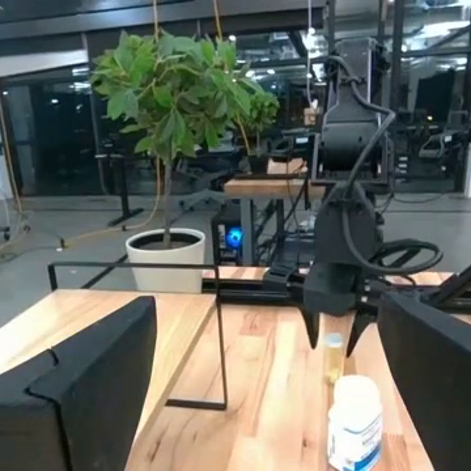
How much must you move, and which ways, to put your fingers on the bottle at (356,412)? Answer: Right 4.2 inches, down 8.8 inches, forward 8.3 inches
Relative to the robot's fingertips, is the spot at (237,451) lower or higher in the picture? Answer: Lower
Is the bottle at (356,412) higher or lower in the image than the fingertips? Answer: Lower
